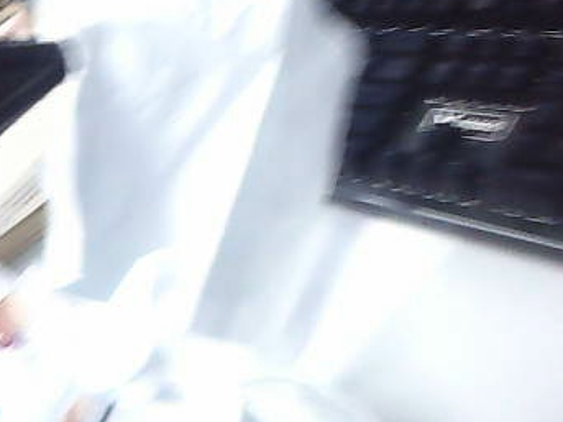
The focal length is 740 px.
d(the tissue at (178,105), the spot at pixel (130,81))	1.7 cm
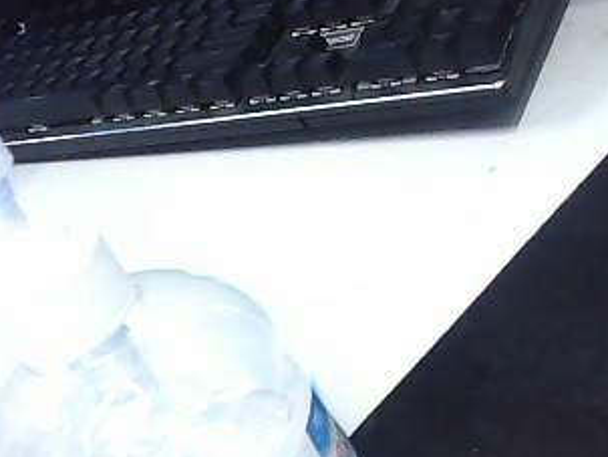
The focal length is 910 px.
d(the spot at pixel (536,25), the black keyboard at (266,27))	14.7 cm
